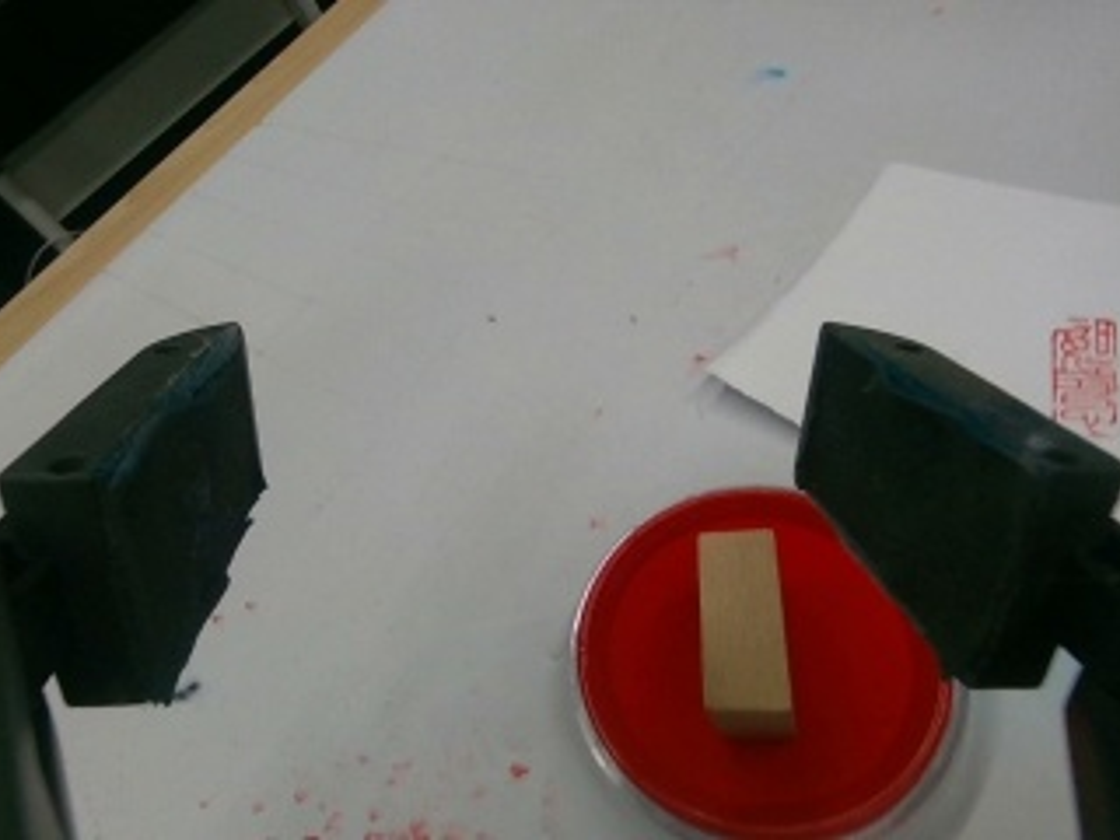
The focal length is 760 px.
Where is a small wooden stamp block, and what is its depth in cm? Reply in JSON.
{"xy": [747, 631], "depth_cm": 14.0}
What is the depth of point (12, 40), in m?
1.392
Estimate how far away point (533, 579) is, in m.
0.202
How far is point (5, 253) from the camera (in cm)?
149.4
